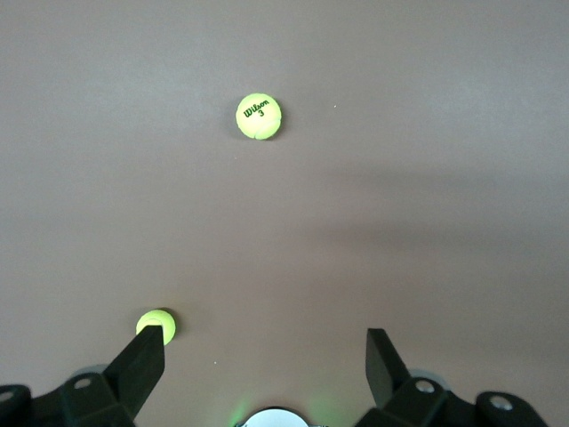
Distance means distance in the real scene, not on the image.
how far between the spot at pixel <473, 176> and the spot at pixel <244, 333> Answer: 0.500 meters
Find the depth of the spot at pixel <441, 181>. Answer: 0.585 meters
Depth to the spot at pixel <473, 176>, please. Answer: 0.583 meters
